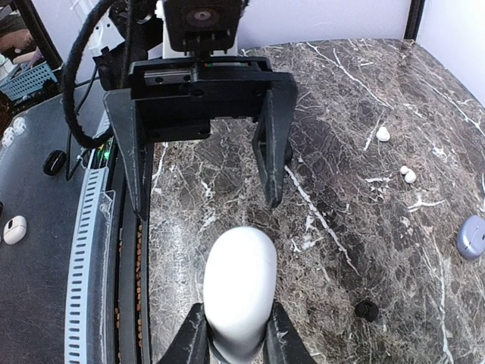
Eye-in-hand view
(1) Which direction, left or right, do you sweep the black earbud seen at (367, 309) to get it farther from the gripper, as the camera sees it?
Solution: Right.
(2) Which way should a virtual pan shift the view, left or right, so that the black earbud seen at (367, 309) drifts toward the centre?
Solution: Right.
